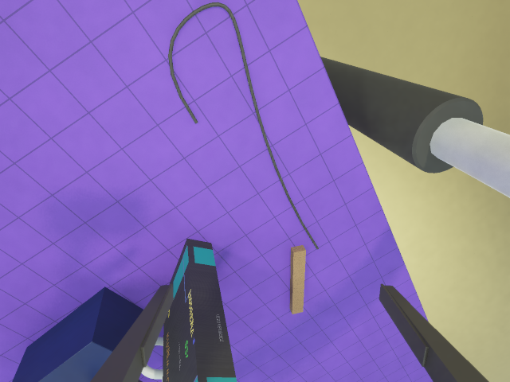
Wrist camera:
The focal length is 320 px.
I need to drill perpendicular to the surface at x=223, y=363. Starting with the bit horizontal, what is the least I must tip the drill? 0°.
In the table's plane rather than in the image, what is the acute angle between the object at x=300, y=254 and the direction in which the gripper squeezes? 87°.
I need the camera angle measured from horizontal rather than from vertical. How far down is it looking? 58°.
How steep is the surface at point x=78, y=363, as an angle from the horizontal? 0°.
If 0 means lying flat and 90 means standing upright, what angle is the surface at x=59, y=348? 90°.
